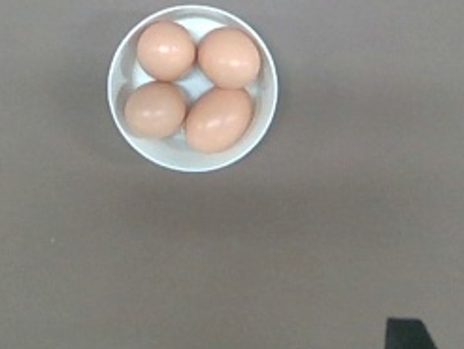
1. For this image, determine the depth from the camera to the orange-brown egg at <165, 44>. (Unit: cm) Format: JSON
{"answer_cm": 50}
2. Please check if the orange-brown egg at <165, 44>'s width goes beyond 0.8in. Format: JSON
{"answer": true}
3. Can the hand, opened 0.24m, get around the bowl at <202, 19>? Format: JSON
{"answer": true}
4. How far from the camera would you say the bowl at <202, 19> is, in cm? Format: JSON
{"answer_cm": 54}
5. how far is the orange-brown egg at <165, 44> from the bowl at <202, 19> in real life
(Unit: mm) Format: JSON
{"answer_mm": 48}
